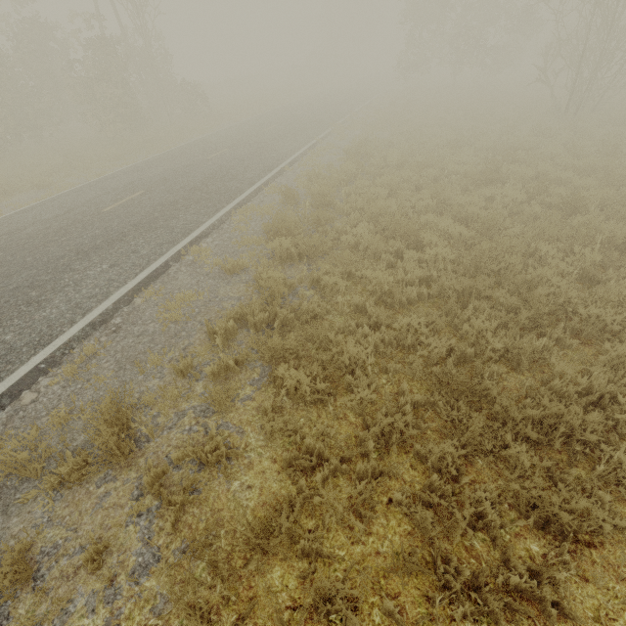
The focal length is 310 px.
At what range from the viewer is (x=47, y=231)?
8555mm

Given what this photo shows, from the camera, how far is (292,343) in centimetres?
474

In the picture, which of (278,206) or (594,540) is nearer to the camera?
(594,540)

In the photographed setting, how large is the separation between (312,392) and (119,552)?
2563 millimetres

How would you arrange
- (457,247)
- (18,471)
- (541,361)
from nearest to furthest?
(18,471)
(541,361)
(457,247)

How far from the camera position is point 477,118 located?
16062 millimetres

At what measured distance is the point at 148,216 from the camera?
8.98 metres

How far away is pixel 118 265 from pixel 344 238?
5134 millimetres

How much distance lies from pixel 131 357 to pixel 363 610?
4.50 m

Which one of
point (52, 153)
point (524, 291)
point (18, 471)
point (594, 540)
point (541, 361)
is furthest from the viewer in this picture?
point (52, 153)

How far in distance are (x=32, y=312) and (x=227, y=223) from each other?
4815 millimetres

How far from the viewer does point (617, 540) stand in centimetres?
302

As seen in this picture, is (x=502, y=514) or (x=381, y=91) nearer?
(x=502, y=514)

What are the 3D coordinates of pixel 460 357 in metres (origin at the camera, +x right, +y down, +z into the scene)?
(2.22, 0.67, 4.73)

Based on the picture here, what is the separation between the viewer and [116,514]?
10.8ft

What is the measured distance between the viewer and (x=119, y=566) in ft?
9.70

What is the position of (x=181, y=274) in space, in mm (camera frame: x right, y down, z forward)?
(-2911, -855, 6926)

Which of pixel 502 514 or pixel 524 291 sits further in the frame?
pixel 524 291

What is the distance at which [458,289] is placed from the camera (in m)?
5.46

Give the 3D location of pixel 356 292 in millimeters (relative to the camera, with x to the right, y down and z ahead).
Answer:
(879, -405, 6324)
